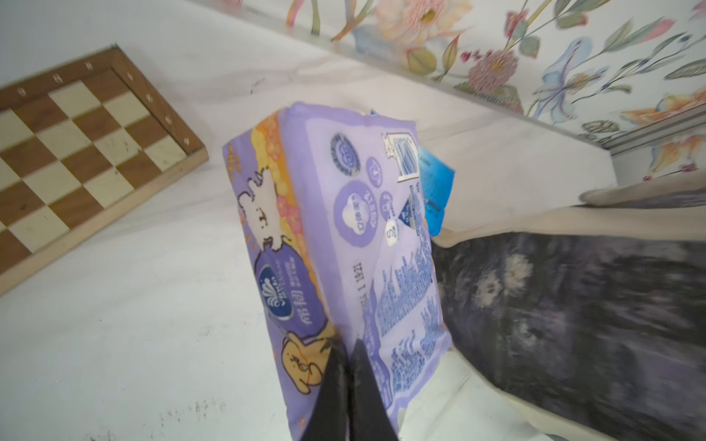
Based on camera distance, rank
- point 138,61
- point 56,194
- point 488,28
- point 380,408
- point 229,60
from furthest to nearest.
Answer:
point 488,28
point 229,60
point 138,61
point 56,194
point 380,408

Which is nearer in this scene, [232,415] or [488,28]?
[232,415]

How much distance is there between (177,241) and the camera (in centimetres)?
24.7

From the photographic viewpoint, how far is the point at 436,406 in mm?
311

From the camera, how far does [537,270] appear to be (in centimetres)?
21.9

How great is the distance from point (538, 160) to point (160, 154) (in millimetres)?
623

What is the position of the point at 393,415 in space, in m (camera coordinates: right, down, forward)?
(0.017, 0.074, 0.098)

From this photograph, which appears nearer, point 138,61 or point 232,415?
point 232,415

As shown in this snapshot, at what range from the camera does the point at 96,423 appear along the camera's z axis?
200 millimetres

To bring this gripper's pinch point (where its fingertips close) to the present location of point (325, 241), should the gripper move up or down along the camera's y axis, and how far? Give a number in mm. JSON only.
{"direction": "up", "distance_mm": 42}

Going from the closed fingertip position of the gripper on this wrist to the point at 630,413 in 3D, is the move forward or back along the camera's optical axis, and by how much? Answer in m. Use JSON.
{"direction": "forward", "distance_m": 0.062}

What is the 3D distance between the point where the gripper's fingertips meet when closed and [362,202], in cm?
5.5

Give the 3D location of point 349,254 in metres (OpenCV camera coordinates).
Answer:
(0.000, 0.013, 0.087)

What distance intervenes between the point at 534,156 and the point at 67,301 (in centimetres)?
70.0

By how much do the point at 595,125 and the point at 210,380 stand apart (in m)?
0.891

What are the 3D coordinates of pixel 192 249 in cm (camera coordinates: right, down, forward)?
(-15.9, 3.2, 25.0)

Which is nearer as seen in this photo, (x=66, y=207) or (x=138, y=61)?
(x=66, y=207)

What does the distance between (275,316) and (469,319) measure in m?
0.241

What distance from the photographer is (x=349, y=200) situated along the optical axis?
9.2cm

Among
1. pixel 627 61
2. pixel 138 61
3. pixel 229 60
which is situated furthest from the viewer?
pixel 627 61

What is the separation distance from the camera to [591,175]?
1.852 feet

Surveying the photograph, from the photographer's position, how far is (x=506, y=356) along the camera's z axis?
22.1cm

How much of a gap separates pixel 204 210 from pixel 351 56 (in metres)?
0.307

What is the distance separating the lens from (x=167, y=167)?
23.1cm

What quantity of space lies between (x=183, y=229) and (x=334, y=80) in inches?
10.58

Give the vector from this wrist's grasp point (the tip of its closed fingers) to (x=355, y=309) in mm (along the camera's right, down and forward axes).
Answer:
(2, -20, -10)

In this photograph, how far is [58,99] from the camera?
0.211 meters
